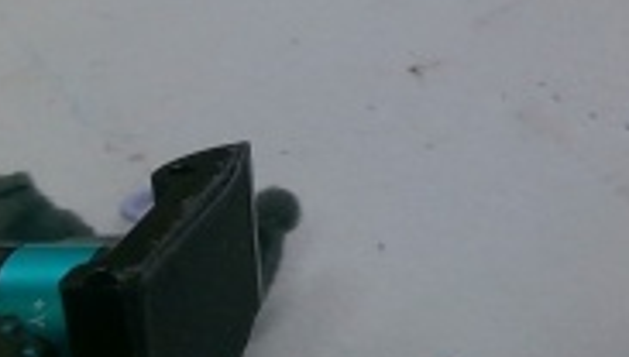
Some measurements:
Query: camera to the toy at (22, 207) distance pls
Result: The depth is 23.6 centimetres.
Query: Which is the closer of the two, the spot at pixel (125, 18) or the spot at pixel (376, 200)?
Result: Looks like the spot at pixel (376, 200).
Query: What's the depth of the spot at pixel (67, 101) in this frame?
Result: The camera is 32.8 centimetres from the spot at pixel (67, 101).
